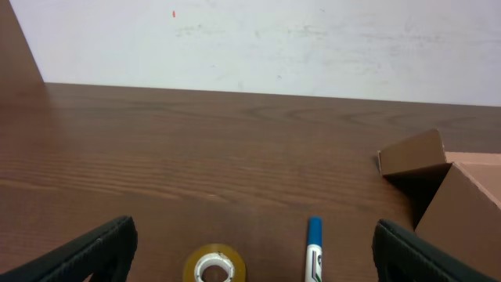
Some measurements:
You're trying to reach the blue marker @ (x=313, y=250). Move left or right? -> right
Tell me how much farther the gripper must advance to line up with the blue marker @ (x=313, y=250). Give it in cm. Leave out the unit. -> 10.5
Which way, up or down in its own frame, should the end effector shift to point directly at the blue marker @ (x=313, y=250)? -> down
